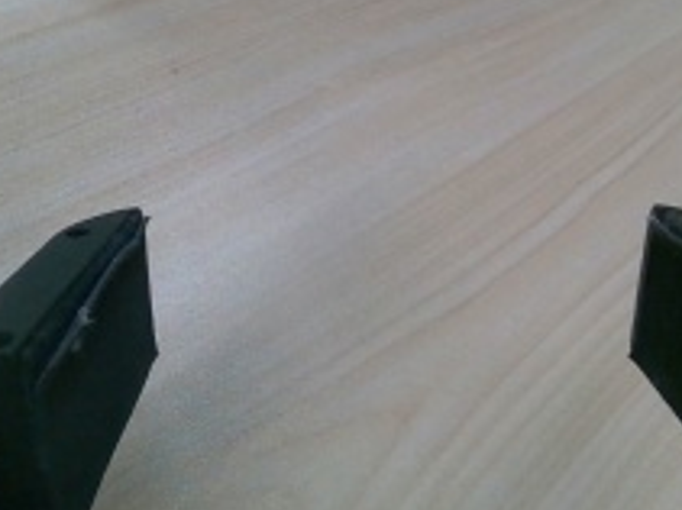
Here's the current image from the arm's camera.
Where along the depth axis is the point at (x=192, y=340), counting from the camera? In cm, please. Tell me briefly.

About 14.3 cm.

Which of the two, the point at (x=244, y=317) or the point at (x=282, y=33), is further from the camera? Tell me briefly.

The point at (x=282, y=33) is more distant.

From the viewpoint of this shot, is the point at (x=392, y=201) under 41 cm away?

yep

